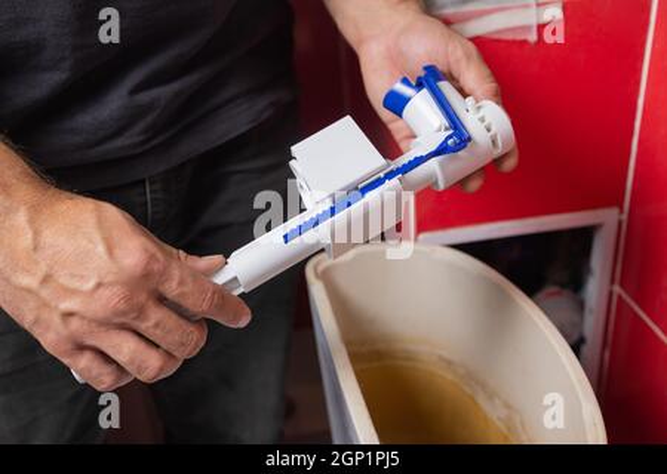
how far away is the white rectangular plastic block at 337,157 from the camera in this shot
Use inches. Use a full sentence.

Looking through the camera, the white rectangular plastic block at 337,157 is about 30.8 in away.

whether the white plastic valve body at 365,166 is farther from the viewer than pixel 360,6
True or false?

False

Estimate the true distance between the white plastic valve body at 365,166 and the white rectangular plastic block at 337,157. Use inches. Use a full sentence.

The real-world distance between the white plastic valve body at 365,166 and the white rectangular plastic block at 337,157 is approximately 0.9 in.

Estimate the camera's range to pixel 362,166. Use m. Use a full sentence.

Relative to the camera, pixel 362,166 sits at a depth of 0.775 m.

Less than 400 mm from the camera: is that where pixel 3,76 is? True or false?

False

